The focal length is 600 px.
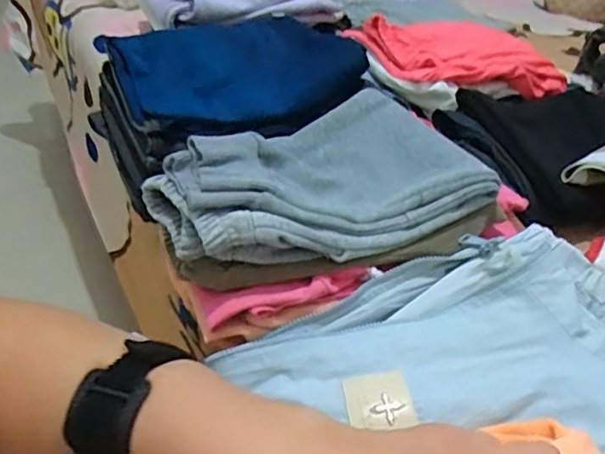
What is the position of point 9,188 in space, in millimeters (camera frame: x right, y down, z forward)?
(-703, -94, 1454)

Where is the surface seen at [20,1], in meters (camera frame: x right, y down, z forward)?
(-0.633, -0.508, 1.328)

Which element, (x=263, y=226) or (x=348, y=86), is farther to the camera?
(x=348, y=86)

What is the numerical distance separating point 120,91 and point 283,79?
0.620 feet

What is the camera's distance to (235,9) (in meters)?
0.84

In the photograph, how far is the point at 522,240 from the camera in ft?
1.75

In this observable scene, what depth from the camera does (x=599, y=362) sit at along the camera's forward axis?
0.44 metres

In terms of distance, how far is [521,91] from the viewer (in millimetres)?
803

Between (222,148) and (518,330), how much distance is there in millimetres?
284

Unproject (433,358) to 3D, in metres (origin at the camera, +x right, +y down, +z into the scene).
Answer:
(0.096, 0.096, 0.443)

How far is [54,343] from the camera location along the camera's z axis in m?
0.31

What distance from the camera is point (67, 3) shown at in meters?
1.07

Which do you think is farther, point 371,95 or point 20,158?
point 20,158

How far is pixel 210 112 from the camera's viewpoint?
0.65 meters

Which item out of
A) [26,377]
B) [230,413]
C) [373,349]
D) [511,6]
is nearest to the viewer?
[230,413]

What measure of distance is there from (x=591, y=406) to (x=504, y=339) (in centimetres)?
7.1

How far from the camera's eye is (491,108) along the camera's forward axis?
714 millimetres

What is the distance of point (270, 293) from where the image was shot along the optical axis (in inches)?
19.24

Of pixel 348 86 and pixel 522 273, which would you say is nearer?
pixel 522 273

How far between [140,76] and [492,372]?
19.89 inches

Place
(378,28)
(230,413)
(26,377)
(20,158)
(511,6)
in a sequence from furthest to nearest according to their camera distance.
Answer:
(20,158), (511,6), (378,28), (26,377), (230,413)

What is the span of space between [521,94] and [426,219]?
0.38 m

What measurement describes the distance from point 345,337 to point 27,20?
1188mm
